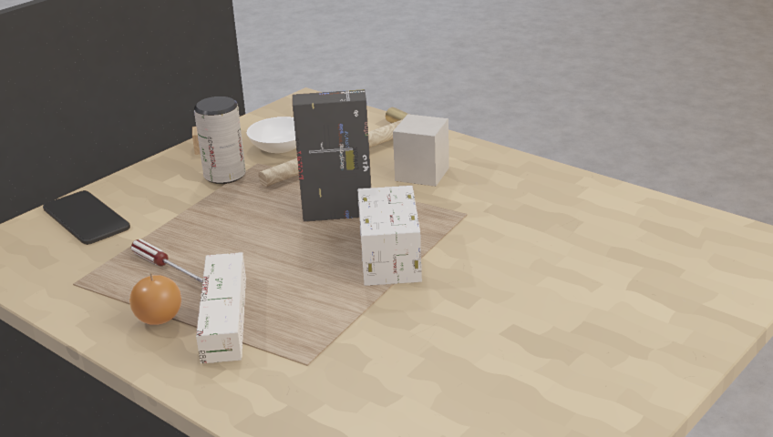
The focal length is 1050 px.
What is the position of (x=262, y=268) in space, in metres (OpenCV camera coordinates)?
(-0.166, 0.066, 1.399)

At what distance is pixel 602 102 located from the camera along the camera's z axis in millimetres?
4025

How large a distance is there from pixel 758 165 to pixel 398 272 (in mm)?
2501

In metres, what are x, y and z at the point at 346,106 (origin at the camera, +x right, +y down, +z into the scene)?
(-0.054, -0.152, 1.424)

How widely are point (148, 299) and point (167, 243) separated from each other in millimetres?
219

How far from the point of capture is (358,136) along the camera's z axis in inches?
56.93

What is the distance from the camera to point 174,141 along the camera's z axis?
201.1 cm

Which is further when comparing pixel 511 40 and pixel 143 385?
pixel 511 40

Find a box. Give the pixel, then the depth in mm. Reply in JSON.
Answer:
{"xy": [421, 149], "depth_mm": 1566}

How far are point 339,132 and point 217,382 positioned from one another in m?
0.416

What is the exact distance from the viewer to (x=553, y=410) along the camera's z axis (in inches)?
44.19

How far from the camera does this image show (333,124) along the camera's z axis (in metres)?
1.434

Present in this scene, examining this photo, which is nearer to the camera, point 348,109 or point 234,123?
point 348,109

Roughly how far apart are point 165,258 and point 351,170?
0.926ft

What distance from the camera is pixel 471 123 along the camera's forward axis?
3905mm

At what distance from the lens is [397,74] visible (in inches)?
172.29

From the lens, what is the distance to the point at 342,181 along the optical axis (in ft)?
4.848

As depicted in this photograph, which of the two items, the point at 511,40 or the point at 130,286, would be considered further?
the point at 511,40
